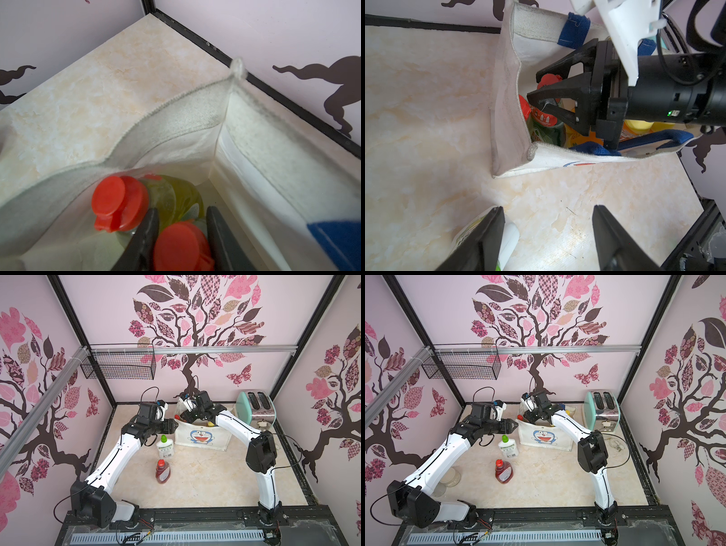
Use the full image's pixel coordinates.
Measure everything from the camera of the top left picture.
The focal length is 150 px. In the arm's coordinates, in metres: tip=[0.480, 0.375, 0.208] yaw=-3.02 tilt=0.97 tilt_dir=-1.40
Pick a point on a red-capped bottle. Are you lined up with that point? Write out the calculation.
Red-capped bottle: at (180, 246)
Spot straight below the gripper: (184, 217)
Gap right in the picture ≈ 0.001 m
Gap up in the picture ≈ -0.011 m
Picture right, in the arm's axes = (cos(yaw), sin(yaw)) = (cos(-3.02), sin(-3.02)) = (-0.993, -0.121)
Picture up, in the arm's axes = (-sin(yaw), cos(yaw)) = (0.121, -0.993)
Move = gap right × picture right + gap up × picture up = 0.001 × (-0.993, -0.121) + (-0.011) × (0.121, -0.993) = (-0.002, 0.011) m
Target = tip + move = (0.480, 0.375) + (-0.002, 0.011) = (0.478, 0.386) m
Distance to move = √((-0.002)² + 0.011²) = 0.011 m
Lined up (within 0.02 m)? 0.011 < 0.02, so yes
